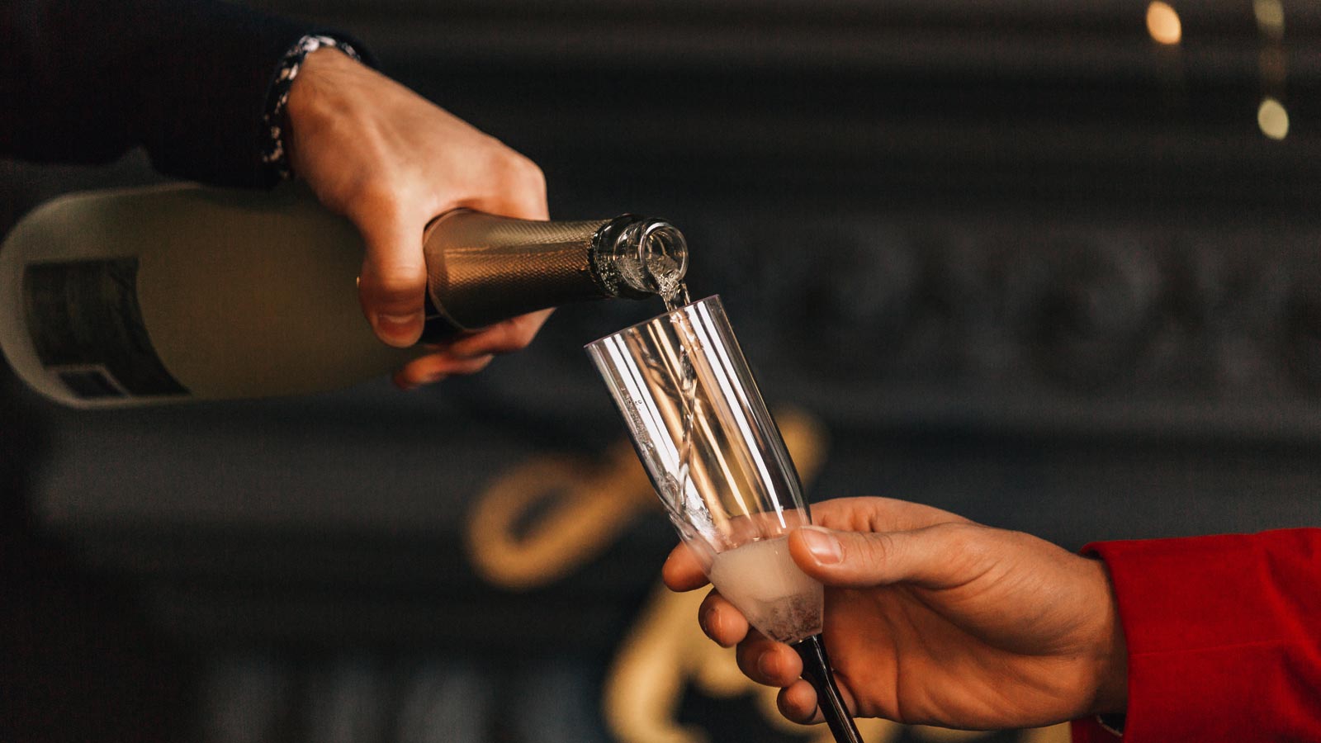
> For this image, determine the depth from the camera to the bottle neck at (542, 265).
51.9 cm
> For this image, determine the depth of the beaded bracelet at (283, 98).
56.3 cm
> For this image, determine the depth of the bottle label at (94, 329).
61.5 cm
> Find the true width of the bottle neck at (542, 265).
3.2 cm
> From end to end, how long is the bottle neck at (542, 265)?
9.7 cm
